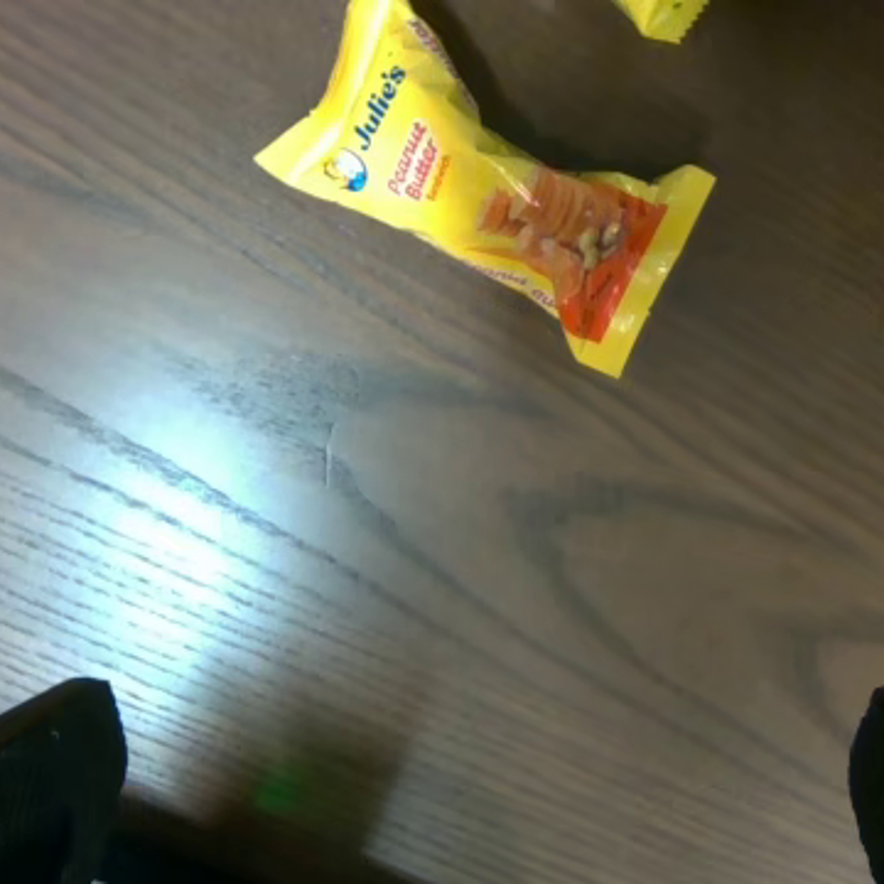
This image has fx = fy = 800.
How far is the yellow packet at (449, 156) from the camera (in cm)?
22.6
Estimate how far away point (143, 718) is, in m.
0.277
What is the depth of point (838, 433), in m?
0.277
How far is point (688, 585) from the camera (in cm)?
28.4
